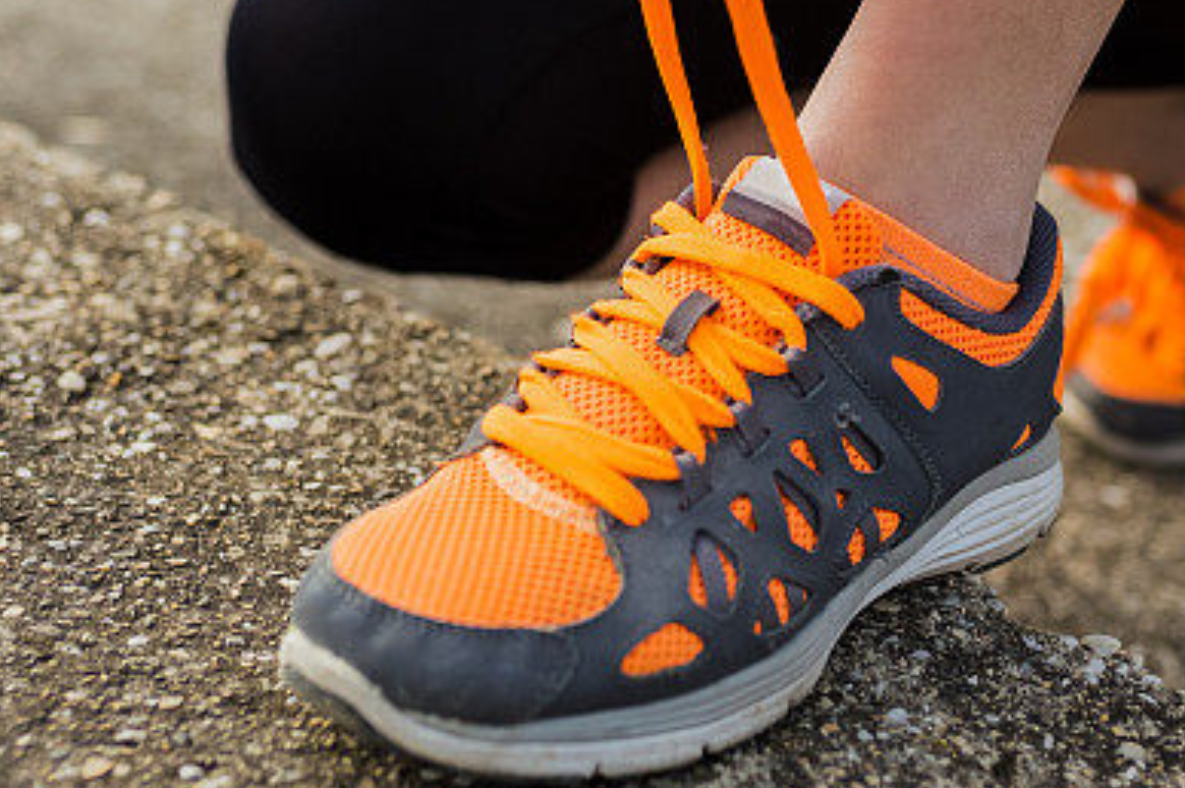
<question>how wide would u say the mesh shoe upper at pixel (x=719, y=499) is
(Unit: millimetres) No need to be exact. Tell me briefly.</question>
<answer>I'd put it at 114 millimetres.</answer>
